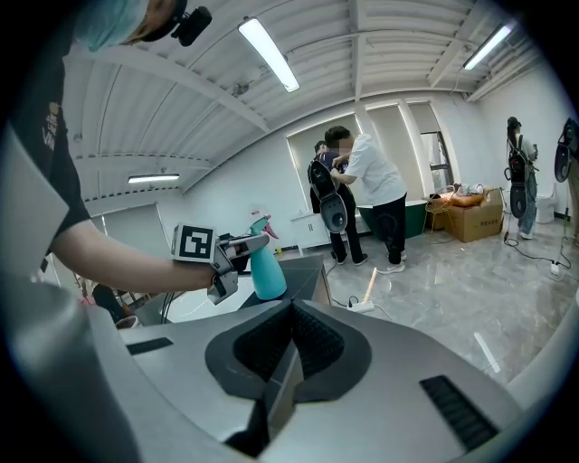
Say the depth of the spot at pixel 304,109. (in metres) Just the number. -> 2.20
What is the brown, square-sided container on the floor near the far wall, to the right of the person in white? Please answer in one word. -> Box
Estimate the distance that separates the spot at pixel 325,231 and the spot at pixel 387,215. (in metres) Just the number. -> 1.34
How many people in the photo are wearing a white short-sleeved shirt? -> One person is wearing a white short-sleeved shirt.
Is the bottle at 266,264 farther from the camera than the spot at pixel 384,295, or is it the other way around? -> spot at pixel 384,295
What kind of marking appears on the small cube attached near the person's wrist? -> The cube bears a black-and-white square marker pattern resembling a simple barcode.
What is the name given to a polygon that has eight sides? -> A polygon with eight sides is called an octagon.
